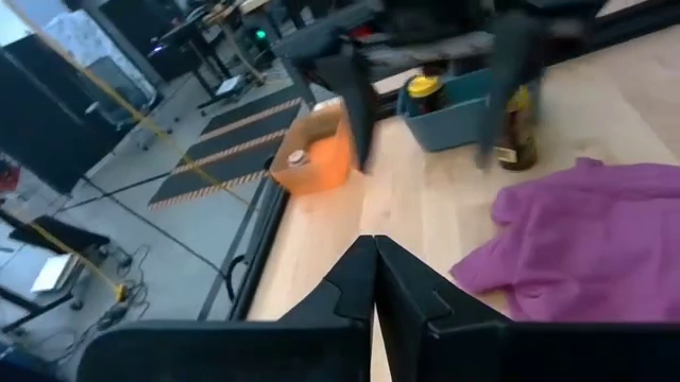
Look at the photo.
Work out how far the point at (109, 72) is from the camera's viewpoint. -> 4.55 m
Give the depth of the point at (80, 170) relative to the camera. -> 4.54 m
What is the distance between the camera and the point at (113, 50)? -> 4.83 m
